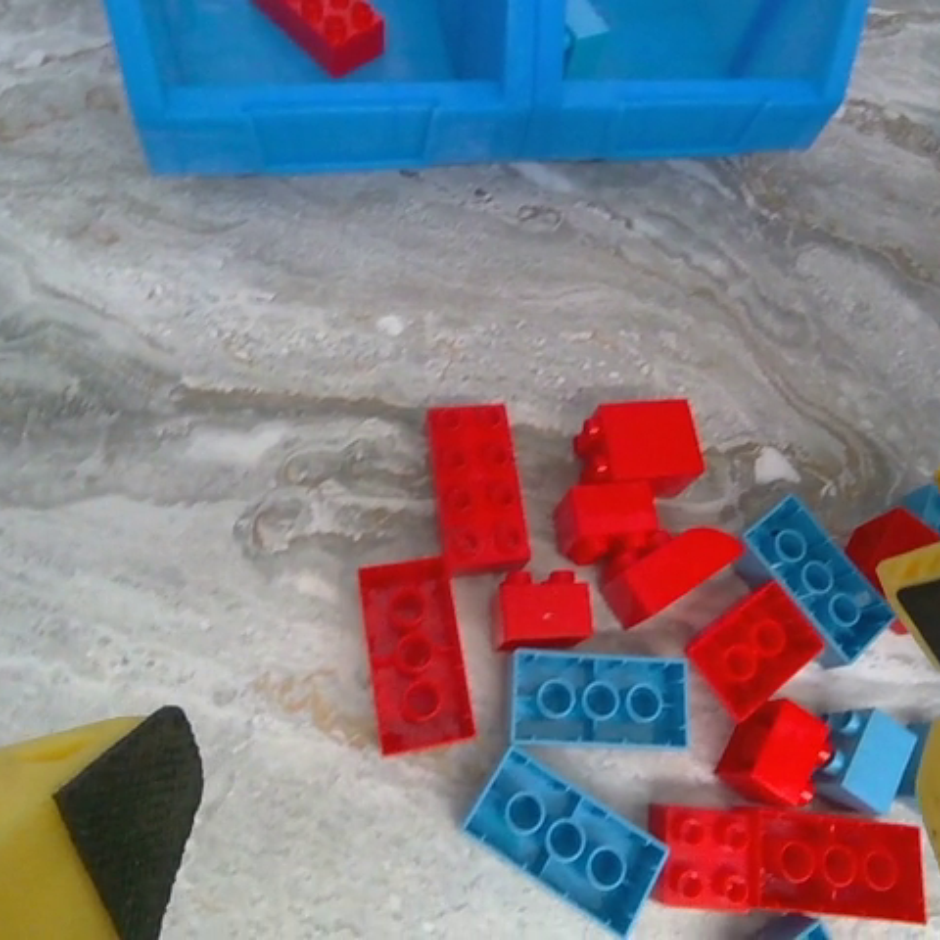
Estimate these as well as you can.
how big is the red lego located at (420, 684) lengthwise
Maybe 6.3 centimetres.
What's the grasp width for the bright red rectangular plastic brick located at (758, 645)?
It measures about 3.3 centimetres.
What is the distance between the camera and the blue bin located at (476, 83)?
Roughly 31.0 centimetres from the viewpoint.
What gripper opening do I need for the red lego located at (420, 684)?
The red lego located at (420, 684): about 3.1 centimetres.
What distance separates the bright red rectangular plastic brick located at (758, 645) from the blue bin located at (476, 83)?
About 24.9 centimetres.
